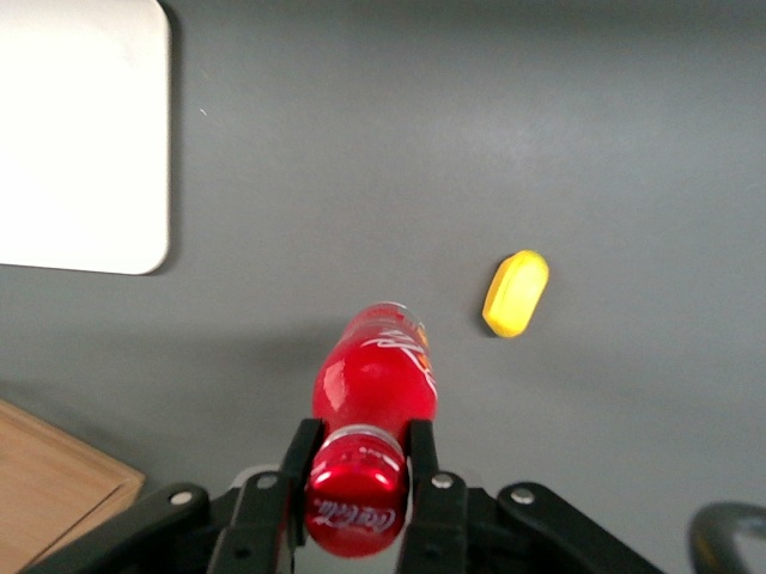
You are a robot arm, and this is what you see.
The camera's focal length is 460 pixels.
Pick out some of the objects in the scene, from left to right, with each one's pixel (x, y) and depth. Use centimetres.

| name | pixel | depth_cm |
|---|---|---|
| wooden box | [55, 488] | 42.8 |
| white rectangular board | [85, 84] | 44.7 |
| yellow plastic object | [517, 287] | 43.3 |

